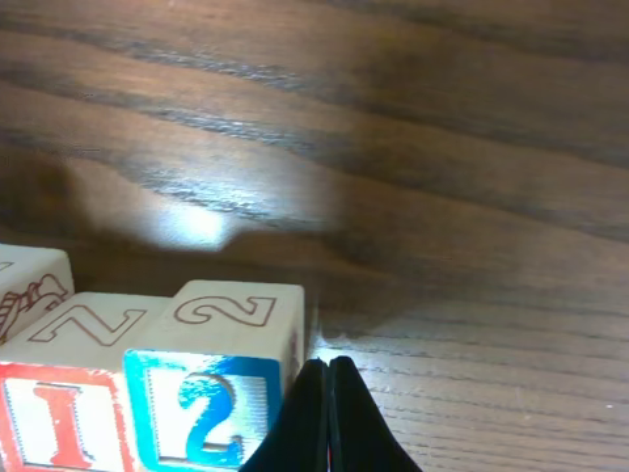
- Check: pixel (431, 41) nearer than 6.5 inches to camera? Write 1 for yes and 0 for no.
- 1
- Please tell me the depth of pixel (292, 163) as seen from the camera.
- approximately 3.7 inches
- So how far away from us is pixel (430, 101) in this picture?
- approximately 3.4 inches
